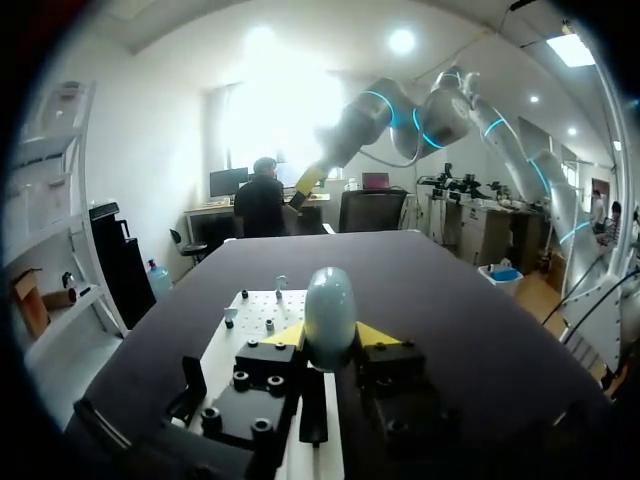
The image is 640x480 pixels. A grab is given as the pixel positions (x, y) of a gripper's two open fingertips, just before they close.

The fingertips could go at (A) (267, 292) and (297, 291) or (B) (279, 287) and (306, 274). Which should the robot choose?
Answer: A

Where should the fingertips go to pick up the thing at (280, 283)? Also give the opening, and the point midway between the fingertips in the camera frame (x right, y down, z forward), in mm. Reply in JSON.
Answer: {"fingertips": [[267, 299], [295, 284]], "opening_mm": 62, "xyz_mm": [-78, 77, 334]}

